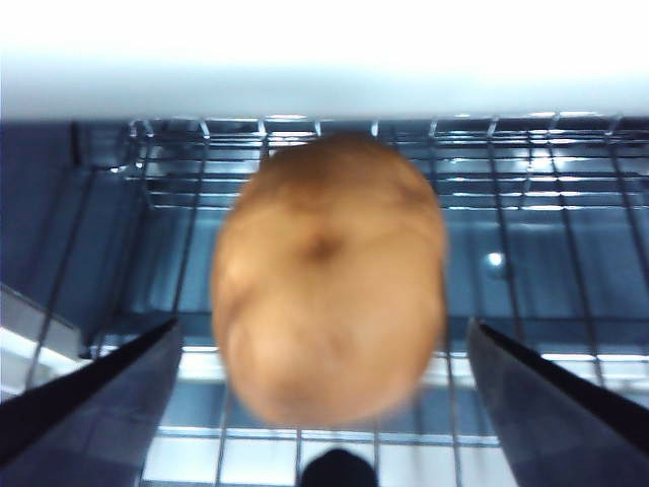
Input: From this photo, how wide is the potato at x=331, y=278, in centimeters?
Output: About 6.0 cm, judging by the image.
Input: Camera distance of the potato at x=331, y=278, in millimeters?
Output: Estimated at 104 mm.
